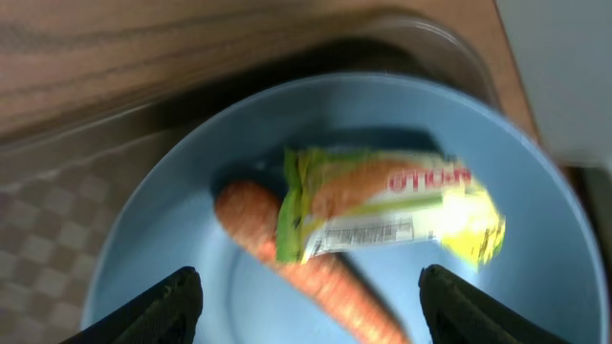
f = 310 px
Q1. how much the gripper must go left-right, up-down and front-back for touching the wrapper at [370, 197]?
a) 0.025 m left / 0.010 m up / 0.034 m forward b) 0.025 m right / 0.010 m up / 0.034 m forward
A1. b

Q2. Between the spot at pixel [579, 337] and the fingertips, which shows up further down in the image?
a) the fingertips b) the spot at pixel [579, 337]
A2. b

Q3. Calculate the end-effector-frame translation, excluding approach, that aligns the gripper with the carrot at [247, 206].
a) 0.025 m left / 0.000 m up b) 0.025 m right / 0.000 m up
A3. a

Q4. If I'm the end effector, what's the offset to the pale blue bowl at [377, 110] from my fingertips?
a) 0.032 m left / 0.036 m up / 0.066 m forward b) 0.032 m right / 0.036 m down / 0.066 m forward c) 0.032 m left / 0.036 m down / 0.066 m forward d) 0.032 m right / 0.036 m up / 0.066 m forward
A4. d

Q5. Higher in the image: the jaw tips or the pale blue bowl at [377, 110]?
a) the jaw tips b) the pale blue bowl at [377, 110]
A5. b

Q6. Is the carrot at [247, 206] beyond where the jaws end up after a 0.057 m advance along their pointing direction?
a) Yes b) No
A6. b

